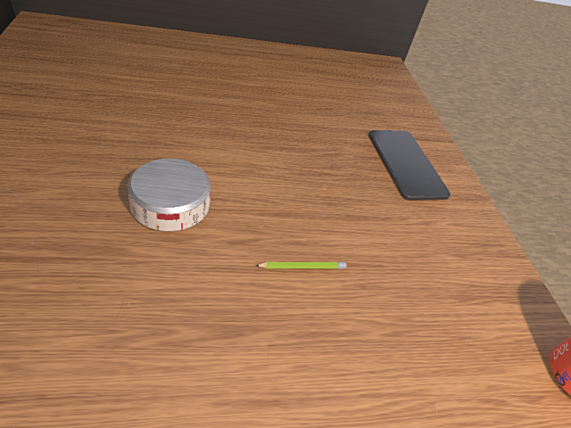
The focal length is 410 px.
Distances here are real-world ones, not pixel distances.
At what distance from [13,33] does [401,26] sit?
679 millimetres

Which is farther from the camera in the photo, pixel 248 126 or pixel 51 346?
pixel 248 126

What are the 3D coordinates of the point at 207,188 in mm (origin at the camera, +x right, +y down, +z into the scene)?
(-83, -27, 436)

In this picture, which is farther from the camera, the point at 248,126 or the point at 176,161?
the point at 248,126

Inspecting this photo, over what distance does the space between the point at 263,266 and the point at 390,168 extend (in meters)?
0.25

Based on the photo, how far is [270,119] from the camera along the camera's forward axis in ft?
2.00

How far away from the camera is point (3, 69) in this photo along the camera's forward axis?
0.58 meters

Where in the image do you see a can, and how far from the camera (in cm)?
(169,194), 41.8 cm

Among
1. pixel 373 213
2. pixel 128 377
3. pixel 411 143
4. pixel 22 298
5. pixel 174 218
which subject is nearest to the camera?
pixel 128 377

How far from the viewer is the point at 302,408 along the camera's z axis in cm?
32.9

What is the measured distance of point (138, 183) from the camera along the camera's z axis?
1.386 feet

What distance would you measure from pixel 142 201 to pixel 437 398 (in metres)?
0.33

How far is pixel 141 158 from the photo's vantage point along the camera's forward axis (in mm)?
501

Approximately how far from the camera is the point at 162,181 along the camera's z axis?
0.43 metres

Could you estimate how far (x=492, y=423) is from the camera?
34.7 centimetres

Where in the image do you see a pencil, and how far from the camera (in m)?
(303, 265), 0.421 m

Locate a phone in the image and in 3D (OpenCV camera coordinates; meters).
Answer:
(409, 166), at (0.172, -0.066, 0.571)

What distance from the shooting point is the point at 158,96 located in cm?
60.0

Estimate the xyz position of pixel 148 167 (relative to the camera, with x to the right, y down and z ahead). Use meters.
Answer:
(-0.147, -0.050, 0.441)

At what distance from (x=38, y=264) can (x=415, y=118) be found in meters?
0.58
